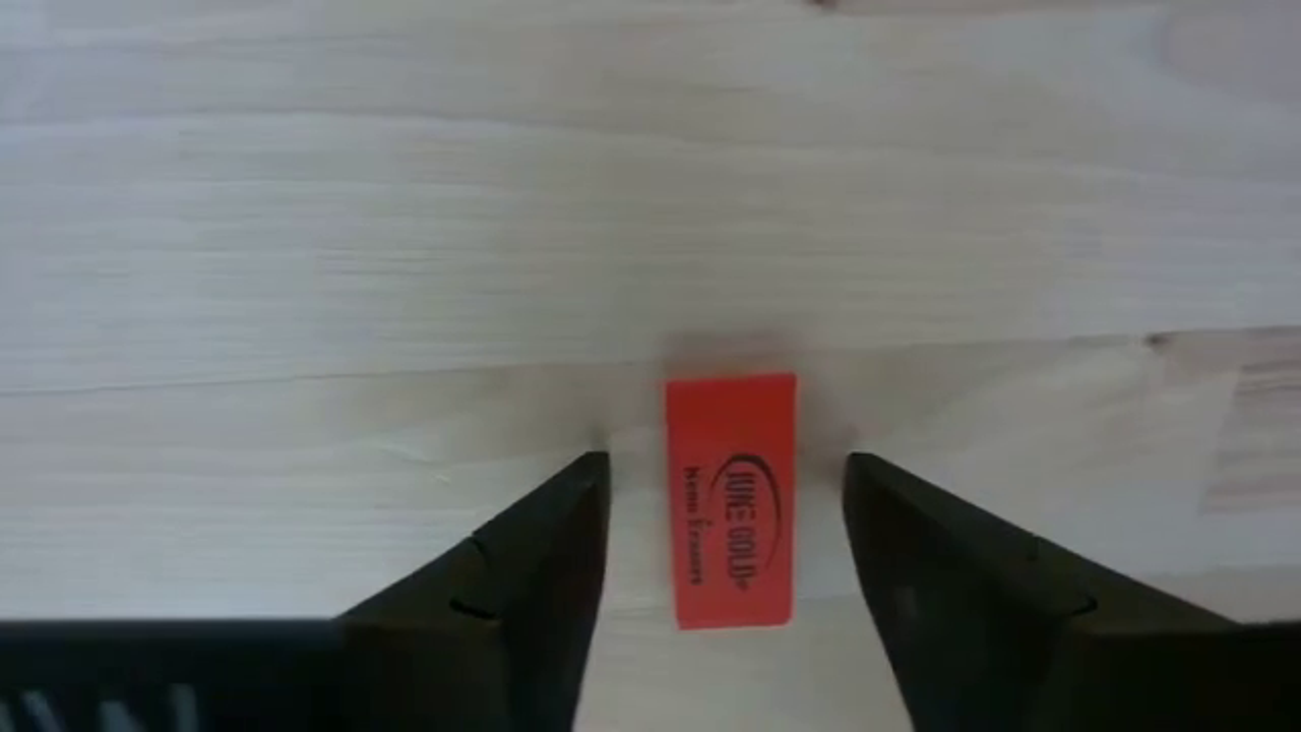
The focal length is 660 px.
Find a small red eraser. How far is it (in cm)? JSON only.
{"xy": [728, 413], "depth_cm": 9.9}
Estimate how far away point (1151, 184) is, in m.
0.094
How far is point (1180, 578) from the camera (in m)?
0.119
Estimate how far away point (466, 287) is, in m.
0.096
